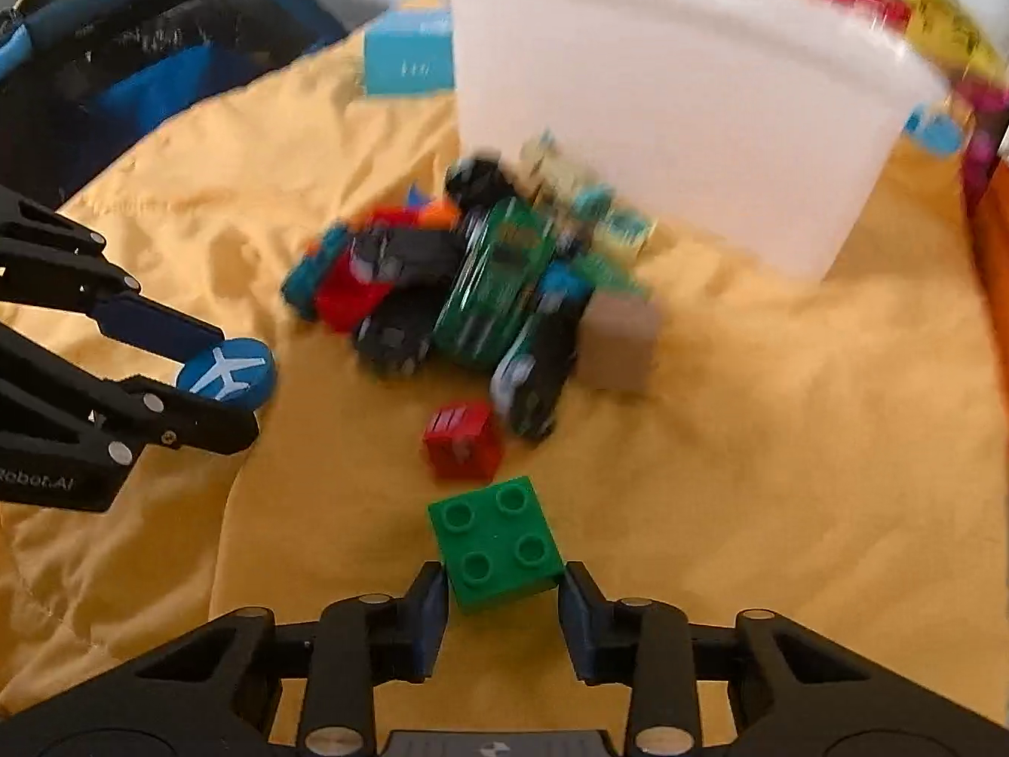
(1) If the image's left-right axis were reversed, which side of the tan block at (x=624, y=347) would the red block at (x=461, y=441) be on: left or right? Answer in JSON.
Solution: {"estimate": "right"}
(2) After turning this image 90 degrees to the left, is the dark blue bag at (x=118, y=83) in the top or bottom half? Answer in JSON.
Solution: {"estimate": "bottom"}
(3) Reading the photo row by row from the bottom, which of the green four-stud brick at (x=496, y=542) or the tan block at (x=624, y=347) would you reach first? Answer in JSON.
Solution: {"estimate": "the green four-stud brick"}
